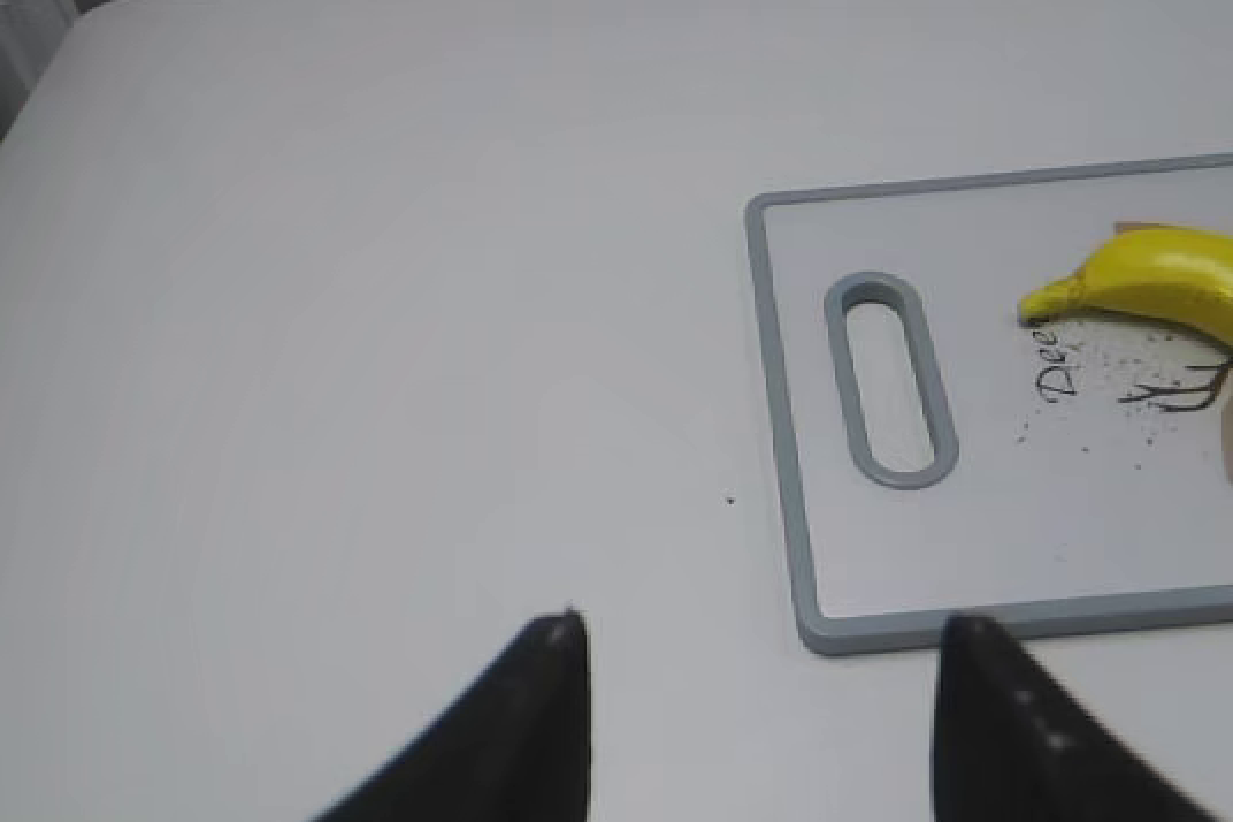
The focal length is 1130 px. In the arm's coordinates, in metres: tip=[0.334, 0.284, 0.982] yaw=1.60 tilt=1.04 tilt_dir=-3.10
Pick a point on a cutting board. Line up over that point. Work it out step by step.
Cutting board: at (794, 457)
Going straight down, the gripper lands: below the image
Gap right in the image ≈ 0.011 m
Gap up in the image ≈ 0.198 m
Image right, in the arm's axes = (cos(yaw), sin(yaw)) = (cos(1.60), sin(1.60)) = (-0.029, 1.000)
Image up, in the arm's axes = (-sin(yaw), cos(yaw)) = (-1.000, -0.029)
Move = gap right × image right + gap up × image up = 0.011 × (-0.029, 1.000) + 0.198 × (-1.000, -0.029) = (-0.198, 0.005) m
Target = tip + move = (0.334, 0.284) + (-0.198, 0.005) = (0.136, 0.289) m
Length of the move = √((-0.198)² + 0.005²) = 0.198 m
Lined up already (within 0.02 m)? 0.198 ≥ 0.02, so no
